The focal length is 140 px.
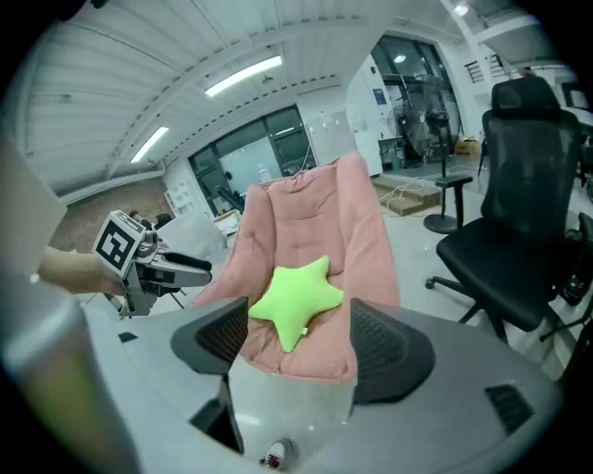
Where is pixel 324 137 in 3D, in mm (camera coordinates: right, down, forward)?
(557, -2050, 2633)

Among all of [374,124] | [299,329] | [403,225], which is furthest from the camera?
[374,124]

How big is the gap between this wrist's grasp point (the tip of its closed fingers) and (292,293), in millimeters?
378

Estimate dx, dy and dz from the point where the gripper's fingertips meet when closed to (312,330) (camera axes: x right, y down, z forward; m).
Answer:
(0.050, 0.245, 0.272)

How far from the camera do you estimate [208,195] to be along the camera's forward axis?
384.0 cm

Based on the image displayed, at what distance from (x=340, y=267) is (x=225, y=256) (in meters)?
0.92

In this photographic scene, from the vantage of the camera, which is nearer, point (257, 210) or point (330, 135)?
point (257, 210)

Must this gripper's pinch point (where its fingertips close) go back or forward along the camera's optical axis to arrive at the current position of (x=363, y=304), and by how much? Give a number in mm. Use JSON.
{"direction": "back", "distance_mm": 31}

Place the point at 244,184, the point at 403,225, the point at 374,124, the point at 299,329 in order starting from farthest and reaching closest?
the point at 244,184 → the point at 374,124 → the point at 403,225 → the point at 299,329

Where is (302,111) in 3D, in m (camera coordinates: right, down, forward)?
(0.090, -2.865, 2.683)

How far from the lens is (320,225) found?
64.8 cm

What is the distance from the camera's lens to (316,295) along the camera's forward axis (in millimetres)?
427

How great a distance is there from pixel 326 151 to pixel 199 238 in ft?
9.52

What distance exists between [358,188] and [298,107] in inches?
139.89

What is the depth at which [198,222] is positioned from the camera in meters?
1.05

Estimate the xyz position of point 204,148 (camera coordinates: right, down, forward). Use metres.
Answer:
(-2.716, -2.440, 3.222)

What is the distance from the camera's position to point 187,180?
3255 mm

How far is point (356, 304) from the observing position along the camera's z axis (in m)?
0.08

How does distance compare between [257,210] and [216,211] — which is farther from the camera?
[216,211]

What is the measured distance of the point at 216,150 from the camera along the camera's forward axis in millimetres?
3286

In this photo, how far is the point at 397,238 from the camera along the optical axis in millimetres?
1220

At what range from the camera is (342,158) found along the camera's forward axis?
56.9cm

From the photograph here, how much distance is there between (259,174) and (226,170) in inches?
46.06

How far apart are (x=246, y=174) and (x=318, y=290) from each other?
3.98 m

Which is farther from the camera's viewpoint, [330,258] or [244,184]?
[244,184]

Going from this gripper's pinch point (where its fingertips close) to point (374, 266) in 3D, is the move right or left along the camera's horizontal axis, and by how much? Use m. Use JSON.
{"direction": "right", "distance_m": 0.187}

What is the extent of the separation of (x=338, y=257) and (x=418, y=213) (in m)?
1.63
